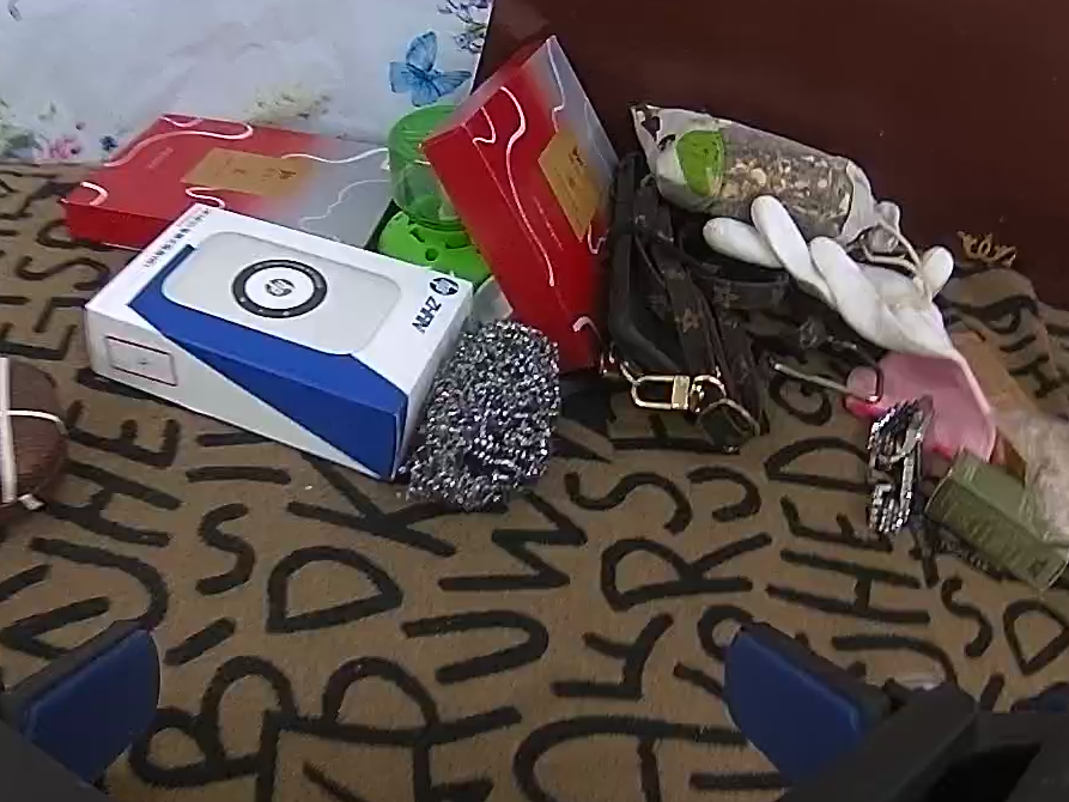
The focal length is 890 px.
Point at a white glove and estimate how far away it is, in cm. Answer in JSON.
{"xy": [826, 274], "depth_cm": 34.5}
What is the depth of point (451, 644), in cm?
24.7
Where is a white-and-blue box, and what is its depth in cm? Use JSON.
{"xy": [275, 346], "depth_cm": 28.0}
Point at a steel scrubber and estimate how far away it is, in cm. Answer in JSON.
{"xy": [485, 430], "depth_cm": 27.6}
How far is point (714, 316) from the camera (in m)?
0.337
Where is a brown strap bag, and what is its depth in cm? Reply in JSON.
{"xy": [676, 322], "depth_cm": 31.6}
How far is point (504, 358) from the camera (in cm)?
28.8
